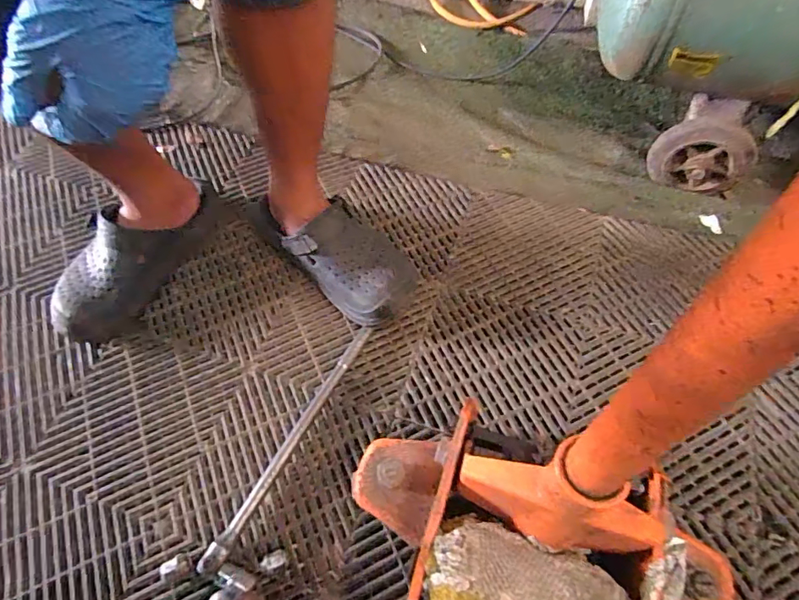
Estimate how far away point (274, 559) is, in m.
0.493
